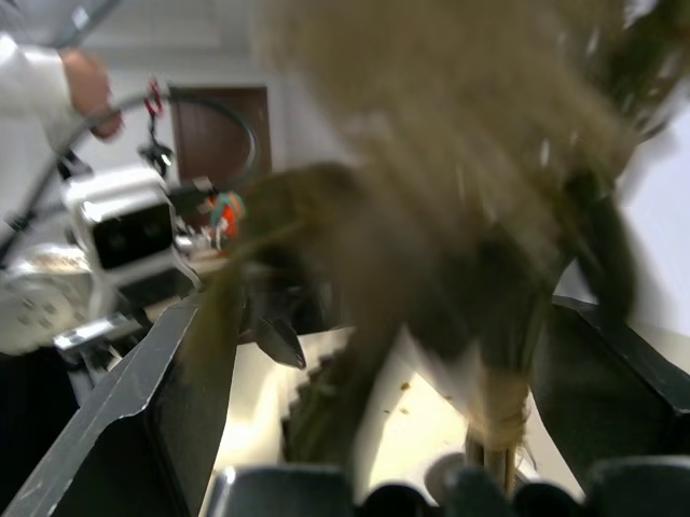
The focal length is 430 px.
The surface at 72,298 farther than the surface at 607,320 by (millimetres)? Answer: 213
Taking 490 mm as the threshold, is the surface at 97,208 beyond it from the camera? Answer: No.
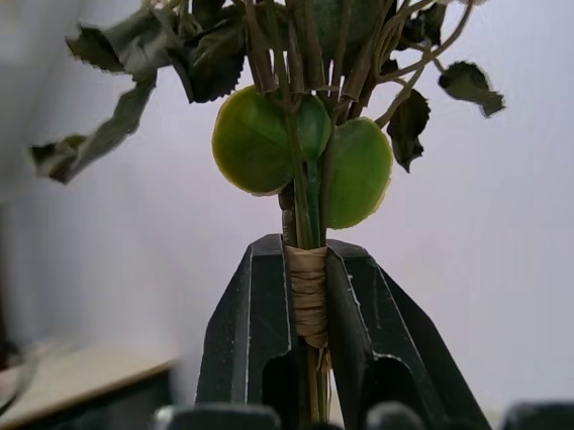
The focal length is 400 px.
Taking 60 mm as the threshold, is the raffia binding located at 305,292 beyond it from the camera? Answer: Yes.
